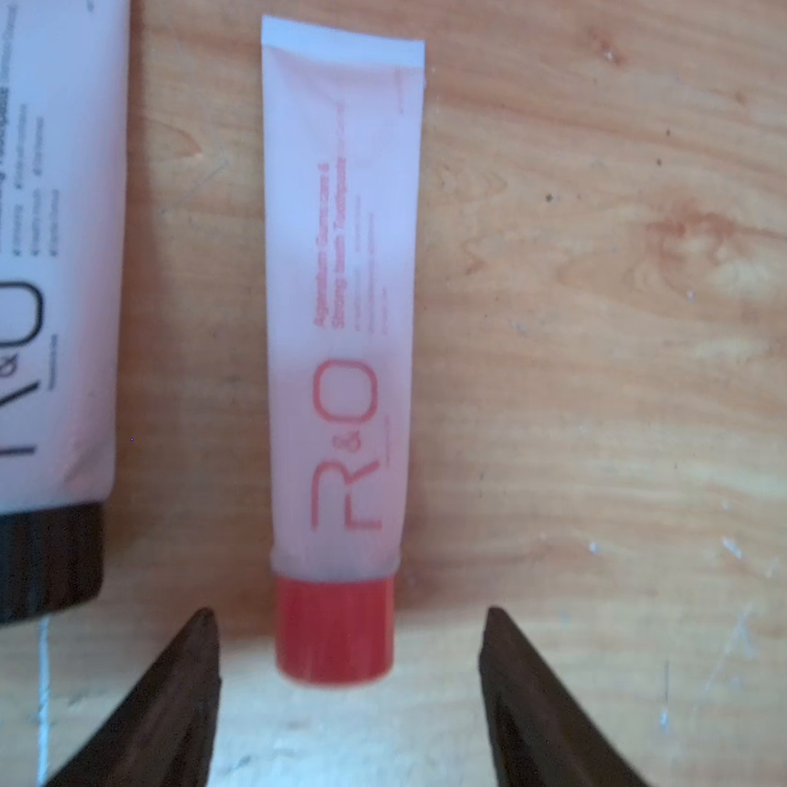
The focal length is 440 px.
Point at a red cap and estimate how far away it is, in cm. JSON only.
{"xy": [334, 618], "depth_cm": 9.1}
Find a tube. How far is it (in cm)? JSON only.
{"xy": [342, 83], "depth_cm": 12.7}
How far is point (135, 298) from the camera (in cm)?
11.6
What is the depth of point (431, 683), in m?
0.12
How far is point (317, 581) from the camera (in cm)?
9.1
